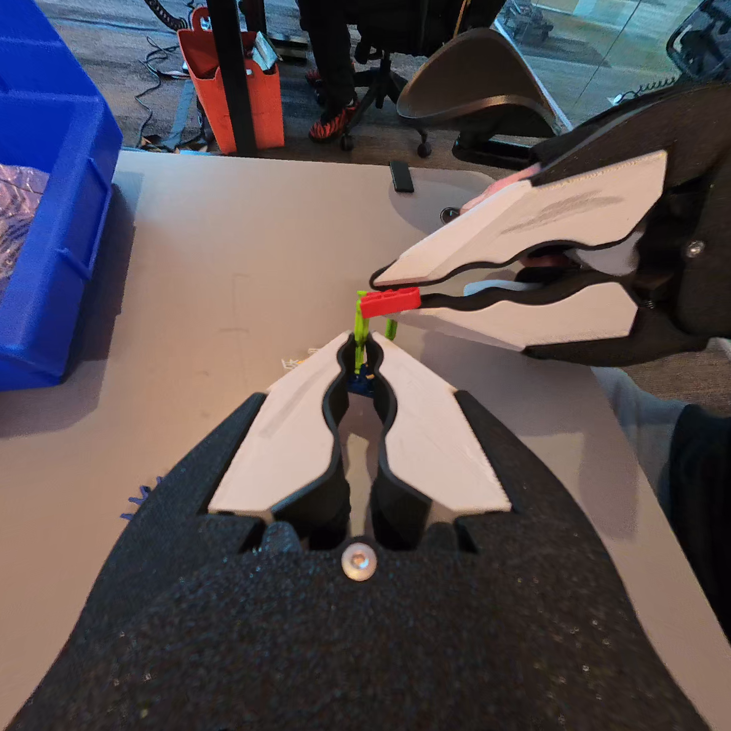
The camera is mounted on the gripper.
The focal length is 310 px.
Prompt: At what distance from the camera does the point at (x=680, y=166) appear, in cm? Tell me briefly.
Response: It's 9.8 centimetres away.

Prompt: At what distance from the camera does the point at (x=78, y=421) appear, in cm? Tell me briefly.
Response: It's 16.9 centimetres away.

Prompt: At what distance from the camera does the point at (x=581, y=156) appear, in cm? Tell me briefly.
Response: It's 9.8 centimetres away.

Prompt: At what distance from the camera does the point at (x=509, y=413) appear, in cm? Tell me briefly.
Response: It's 21.0 centimetres away.

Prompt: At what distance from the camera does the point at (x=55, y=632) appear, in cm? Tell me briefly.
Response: It's 13.2 centimetres away.

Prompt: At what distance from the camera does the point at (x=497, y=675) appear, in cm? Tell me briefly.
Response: It's 4.0 centimetres away.

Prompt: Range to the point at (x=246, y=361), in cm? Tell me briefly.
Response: 19.9 centimetres.

